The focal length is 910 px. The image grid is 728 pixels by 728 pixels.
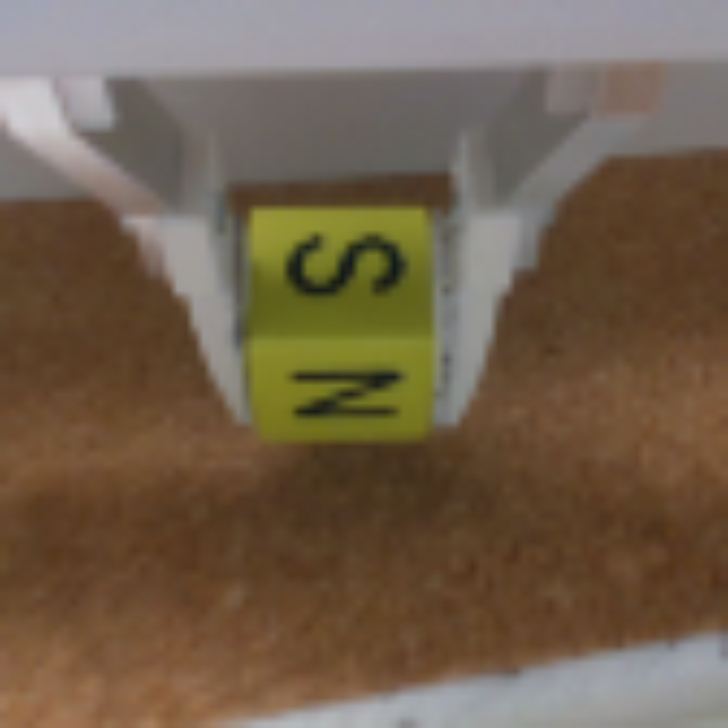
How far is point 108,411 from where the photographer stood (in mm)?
244

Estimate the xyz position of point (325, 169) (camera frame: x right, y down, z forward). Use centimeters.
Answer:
(-2.3, -9.4, 43.7)

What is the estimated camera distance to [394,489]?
211 mm

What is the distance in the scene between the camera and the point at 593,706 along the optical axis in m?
0.173

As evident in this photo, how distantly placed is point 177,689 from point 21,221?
268 mm

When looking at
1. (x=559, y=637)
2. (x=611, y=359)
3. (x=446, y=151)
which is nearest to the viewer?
(x=559, y=637)

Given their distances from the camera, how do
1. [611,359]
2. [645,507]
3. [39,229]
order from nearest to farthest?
1. [645,507]
2. [611,359]
3. [39,229]

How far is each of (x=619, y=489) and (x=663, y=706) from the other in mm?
49

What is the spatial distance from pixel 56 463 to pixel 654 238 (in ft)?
0.780

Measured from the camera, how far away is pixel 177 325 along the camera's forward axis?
289 millimetres

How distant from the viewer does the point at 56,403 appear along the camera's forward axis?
0.249 metres

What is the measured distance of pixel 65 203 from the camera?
1.302 feet

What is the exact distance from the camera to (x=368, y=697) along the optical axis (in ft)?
0.530

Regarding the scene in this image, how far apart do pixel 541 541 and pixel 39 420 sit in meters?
0.134

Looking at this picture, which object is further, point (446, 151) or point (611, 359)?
point (446, 151)

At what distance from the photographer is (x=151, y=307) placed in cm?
30.1

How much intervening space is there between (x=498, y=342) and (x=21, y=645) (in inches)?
6.21

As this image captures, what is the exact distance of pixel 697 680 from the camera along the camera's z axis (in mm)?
176

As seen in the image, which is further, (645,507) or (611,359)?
(611,359)

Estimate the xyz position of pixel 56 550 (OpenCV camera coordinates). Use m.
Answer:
(-0.067, 0.039, 0.195)

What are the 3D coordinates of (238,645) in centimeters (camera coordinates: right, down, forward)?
(-2.5, 5.2, 17.0)

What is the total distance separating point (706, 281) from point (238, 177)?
0.730ft

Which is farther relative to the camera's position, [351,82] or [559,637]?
[351,82]
